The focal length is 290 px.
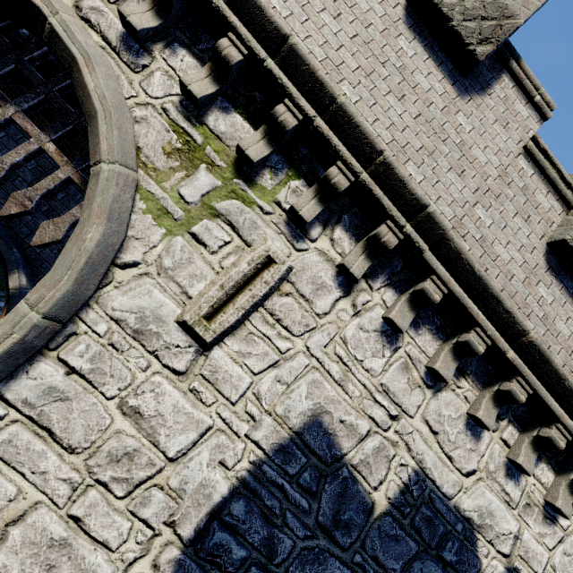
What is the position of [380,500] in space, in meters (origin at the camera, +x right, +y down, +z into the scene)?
(1.28, 2.90, 3.87)

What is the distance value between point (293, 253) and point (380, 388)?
2236 mm

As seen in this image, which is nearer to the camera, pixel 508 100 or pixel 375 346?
pixel 375 346

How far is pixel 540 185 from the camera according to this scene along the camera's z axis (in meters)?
4.39

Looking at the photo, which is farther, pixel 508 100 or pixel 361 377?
pixel 508 100

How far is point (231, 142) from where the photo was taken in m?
3.74

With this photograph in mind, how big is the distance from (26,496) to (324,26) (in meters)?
6.33

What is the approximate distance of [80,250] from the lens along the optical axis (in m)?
3.01

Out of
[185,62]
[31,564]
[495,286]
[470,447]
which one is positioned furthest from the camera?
[470,447]

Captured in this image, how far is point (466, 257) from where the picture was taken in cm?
388

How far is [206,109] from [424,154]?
2948 mm

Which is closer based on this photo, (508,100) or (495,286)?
(495,286)

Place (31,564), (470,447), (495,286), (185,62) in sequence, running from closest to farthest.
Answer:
(31,564)
(185,62)
(495,286)
(470,447)

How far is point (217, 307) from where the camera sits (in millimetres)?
3453

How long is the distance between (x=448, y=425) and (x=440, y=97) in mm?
4717

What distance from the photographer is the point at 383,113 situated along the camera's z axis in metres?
3.76

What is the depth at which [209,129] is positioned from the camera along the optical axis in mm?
3686

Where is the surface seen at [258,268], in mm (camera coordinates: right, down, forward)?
(-355, -231, 3605)

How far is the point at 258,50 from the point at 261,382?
4.06 metres

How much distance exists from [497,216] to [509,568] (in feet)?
17.2

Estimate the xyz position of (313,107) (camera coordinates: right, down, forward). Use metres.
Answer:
(0.35, -2.28, 3.66)

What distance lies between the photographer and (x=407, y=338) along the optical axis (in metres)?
4.18

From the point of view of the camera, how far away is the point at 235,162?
3.73 meters
